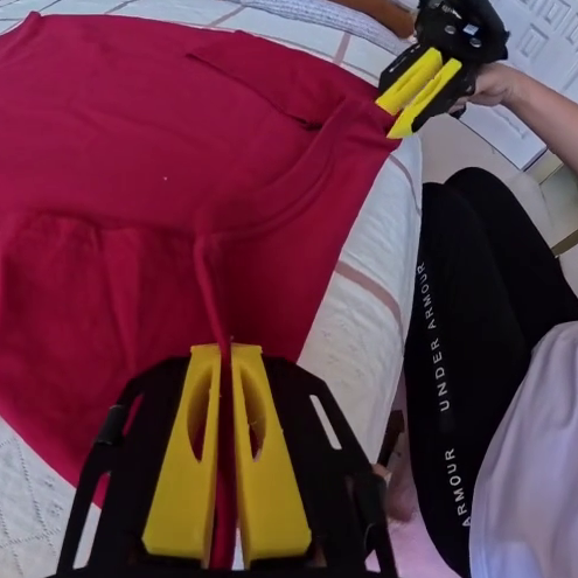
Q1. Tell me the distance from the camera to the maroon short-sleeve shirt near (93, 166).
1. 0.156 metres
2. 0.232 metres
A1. 2

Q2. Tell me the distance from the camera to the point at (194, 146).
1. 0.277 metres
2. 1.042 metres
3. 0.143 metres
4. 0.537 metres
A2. 1

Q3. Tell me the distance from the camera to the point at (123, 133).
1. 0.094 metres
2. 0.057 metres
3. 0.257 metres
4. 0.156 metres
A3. 3

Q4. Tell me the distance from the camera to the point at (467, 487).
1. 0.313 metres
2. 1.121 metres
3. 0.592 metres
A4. 1

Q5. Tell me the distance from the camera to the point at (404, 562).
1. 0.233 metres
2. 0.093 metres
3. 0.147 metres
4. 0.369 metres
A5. 4

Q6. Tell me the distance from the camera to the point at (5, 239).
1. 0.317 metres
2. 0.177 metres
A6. 2

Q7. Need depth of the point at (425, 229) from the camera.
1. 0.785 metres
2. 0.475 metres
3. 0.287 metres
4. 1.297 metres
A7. 2

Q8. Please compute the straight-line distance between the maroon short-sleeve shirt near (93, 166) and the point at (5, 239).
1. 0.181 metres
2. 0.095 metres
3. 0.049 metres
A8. 2

